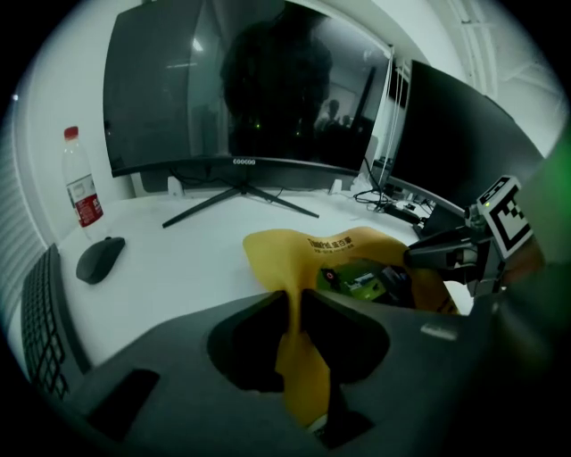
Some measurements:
Relative to the camera, point (403, 185) sits at a depth of 25 centimeters.
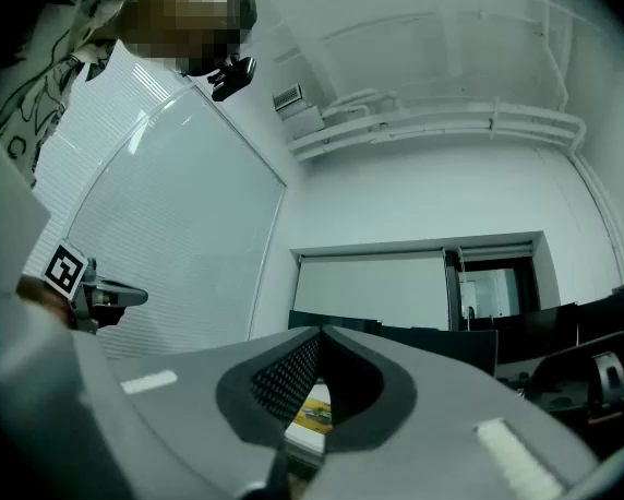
Relative to the camera, point (291, 230) sits at a depth of 161 centimeters.
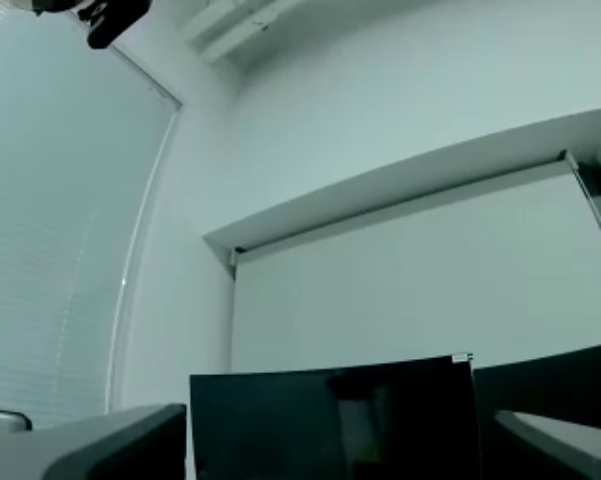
Relative to the camera, point (541, 330) sits at a depth of 53 centimeters.
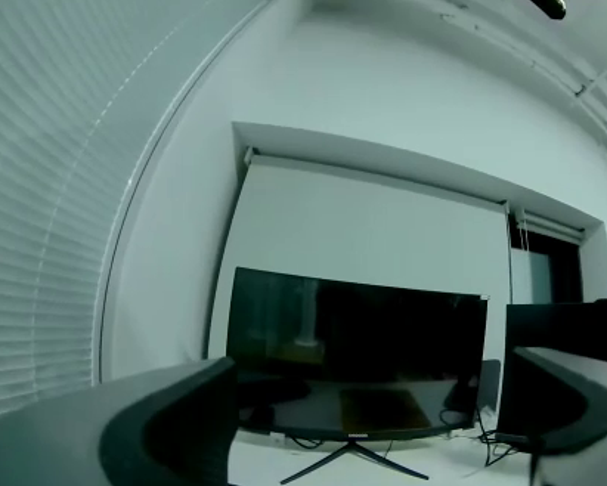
Relative to the camera, point (405, 121) sits at a depth of 80 centimeters.
